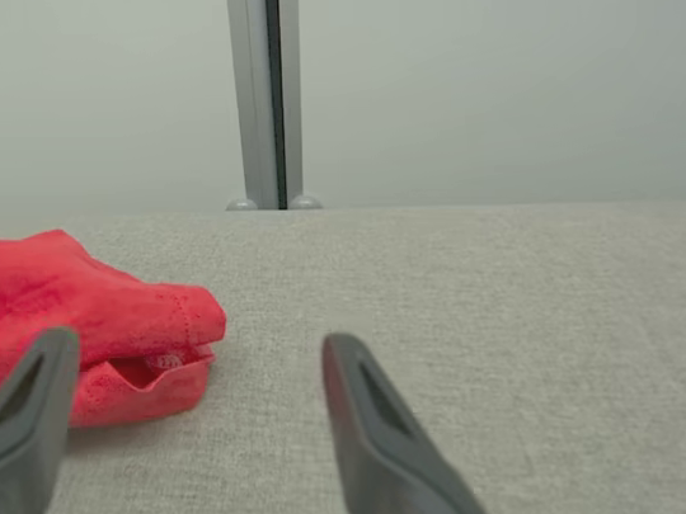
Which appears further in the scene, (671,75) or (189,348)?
(671,75)

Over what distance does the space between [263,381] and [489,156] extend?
1.594 feet

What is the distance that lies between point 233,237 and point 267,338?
0.367 ft

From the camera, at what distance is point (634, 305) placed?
0.974ft

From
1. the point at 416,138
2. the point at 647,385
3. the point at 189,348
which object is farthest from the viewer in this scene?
the point at 416,138

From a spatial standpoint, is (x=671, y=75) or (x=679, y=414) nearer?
(x=679, y=414)

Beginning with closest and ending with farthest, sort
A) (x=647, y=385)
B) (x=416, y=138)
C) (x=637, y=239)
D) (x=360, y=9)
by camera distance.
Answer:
1. (x=647, y=385)
2. (x=637, y=239)
3. (x=360, y=9)
4. (x=416, y=138)

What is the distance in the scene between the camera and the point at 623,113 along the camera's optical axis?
0.647m

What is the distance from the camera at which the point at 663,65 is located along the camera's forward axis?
62.5 cm

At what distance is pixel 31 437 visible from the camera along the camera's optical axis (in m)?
0.073

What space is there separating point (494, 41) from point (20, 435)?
61.2 centimetres

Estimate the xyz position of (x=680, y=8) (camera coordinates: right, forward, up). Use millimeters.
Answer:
(278, 603, 208)

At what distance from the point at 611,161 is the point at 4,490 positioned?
681mm

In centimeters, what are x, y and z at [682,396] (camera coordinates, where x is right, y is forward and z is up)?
(11.8, 24.3, -5.0)

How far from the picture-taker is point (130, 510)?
18.5 cm

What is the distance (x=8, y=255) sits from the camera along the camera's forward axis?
20.7 cm

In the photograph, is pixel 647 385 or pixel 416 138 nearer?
pixel 647 385

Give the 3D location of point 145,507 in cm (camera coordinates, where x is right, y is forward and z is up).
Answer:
(-6.3, 18.7, -8.1)

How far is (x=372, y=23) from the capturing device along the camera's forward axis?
2.003 feet

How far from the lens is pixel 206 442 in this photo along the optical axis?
0.211 meters

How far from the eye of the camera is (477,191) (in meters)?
0.689

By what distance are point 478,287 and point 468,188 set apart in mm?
394

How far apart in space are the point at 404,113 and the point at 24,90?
0.403m
